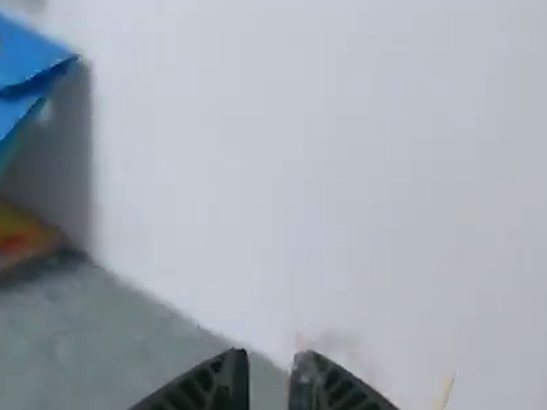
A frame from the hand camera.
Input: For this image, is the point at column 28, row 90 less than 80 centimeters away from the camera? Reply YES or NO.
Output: YES
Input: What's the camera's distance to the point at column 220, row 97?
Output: I'd say 39.4 centimeters.
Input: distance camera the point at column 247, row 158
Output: Close to 40.2 centimeters.
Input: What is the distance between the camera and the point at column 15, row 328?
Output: Depth: 44.8 centimeters.
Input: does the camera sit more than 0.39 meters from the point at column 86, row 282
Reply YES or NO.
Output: YES
